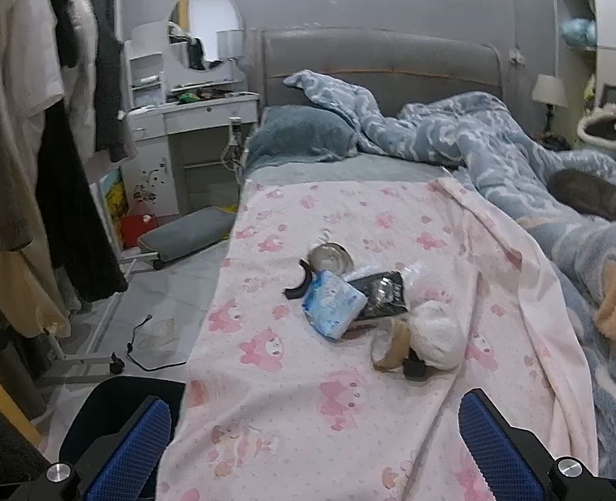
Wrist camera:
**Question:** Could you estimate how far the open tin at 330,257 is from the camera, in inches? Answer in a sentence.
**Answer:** The depth is 17.4 inches.

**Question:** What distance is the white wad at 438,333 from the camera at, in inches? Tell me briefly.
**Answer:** Approximately 11.4 inches.

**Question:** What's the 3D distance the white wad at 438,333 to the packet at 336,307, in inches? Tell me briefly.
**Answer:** Somewhere around 4.8 inches.

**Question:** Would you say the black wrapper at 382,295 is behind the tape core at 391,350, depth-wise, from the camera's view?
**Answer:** yes

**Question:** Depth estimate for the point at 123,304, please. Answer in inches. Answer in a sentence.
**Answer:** Its depth is about 49.0 inches.

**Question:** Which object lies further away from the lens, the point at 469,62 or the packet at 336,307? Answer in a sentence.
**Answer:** I think the point at 469,62.

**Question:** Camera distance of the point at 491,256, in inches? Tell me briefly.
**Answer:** Estimated at 18.8 inches.

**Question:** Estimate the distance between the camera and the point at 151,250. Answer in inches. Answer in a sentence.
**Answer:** It's about 59.9 inches away.

